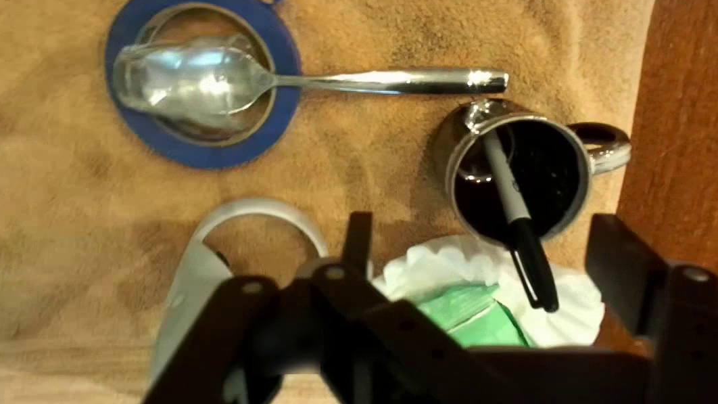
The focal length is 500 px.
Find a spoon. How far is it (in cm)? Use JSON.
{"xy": [195, 80], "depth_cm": 25.7}
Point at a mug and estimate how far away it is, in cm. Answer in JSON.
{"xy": [559, 153], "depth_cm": 26.5}
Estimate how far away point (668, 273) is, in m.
0.125
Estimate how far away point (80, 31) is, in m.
0.293
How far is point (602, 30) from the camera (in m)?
0.313
